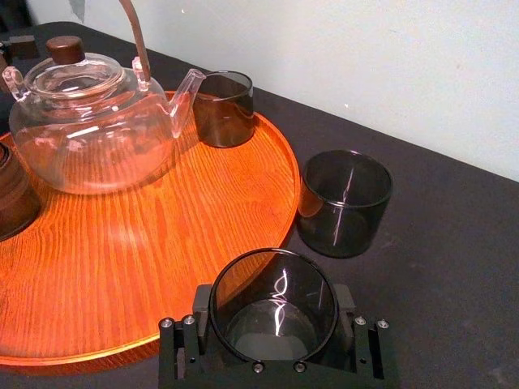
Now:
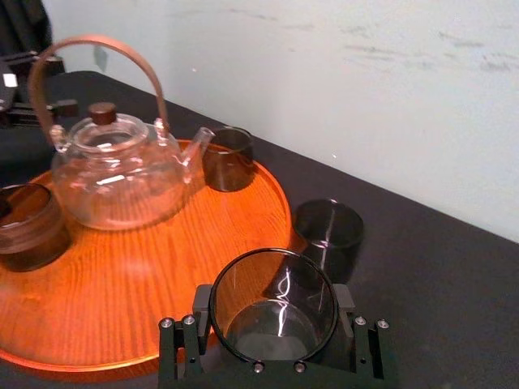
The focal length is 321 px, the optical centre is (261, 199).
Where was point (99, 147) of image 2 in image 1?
[64, 92]
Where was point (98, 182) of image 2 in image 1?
[68, 136]
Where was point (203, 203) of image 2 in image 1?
[197, 161]
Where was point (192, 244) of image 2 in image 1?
[184, 208]
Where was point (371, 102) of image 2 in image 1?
[393, 35]
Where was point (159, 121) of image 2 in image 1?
[137, 60]
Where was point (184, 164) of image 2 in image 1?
[171, 114]
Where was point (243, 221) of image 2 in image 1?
[244, 181]
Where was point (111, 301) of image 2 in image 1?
[88, 278]
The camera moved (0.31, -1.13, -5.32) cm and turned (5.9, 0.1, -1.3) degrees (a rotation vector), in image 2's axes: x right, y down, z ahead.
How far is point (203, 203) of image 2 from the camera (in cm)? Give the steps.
Match in image 1: (197, 161)
Lens distortion: small
With the camera's turn undone = (197, 161) rotated by (-5.9, -0.1, 1.3) degrees = (197, 193)
Parallax in y = 193 - 203 = -10 px
Pixels from centre = 193 - 199 = -6 px
Depth = (focal length * move down - pixels from centre * move ahead) / parallax = (321 * (-1.13) - (-6) * (-5.32)) / (-10) = (-362.73 - 31.92) / (-10) = -394.65 / (-10) = 39.5 cm
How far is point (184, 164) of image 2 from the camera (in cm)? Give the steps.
Match in image 1: (171, 114)
Lens distortion: small
With the camera's turn undone = (171, 114) rotated by (-5.9, -0.1, 1.3) degrees = (174, 147)
Parallax in y = 147 - 164 = -17 px
Pixels from centre = 147 - 199 = -52 px
Depth = (focal length * move down - pixels from centre * move ahead) / parallax = (321 * (-1.13) - (-52) * (-5.32)) / (-17) = (-362.73 - 276.64) / (-17) = -639.37 / (-17) = 37.6 cm
